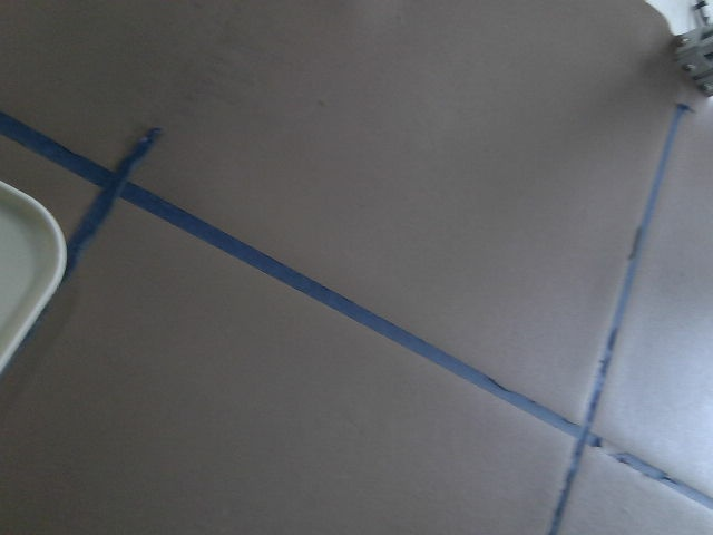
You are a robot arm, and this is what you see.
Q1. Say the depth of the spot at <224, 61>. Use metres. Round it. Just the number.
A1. 0.31

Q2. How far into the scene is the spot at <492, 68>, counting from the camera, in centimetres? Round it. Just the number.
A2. 40

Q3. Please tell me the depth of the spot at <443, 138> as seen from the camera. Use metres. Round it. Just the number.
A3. 0.38

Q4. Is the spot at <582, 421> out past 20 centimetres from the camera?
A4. yes

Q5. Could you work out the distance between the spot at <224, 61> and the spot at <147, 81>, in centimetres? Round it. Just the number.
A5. 5

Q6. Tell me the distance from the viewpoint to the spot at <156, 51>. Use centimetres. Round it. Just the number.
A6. 29

